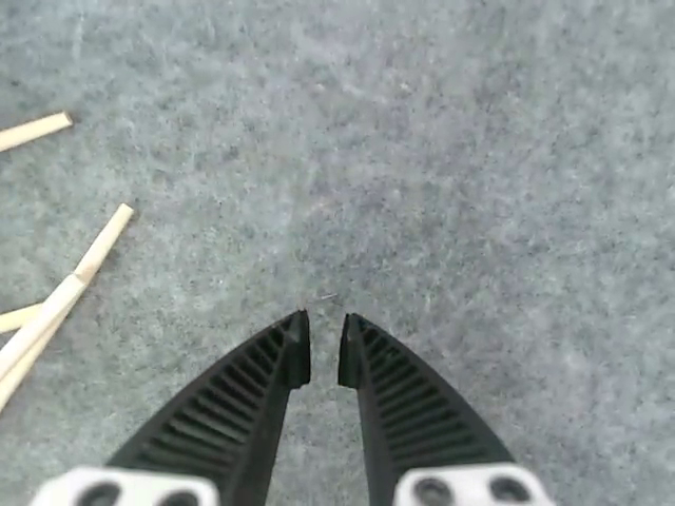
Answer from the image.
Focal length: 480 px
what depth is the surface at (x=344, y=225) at 15.3 cm
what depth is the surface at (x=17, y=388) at 15.0 cm
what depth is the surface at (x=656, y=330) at 14.8 cm
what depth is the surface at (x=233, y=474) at 7.9 cm
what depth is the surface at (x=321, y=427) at 14.7 cm
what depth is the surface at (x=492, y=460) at 8.2 cm
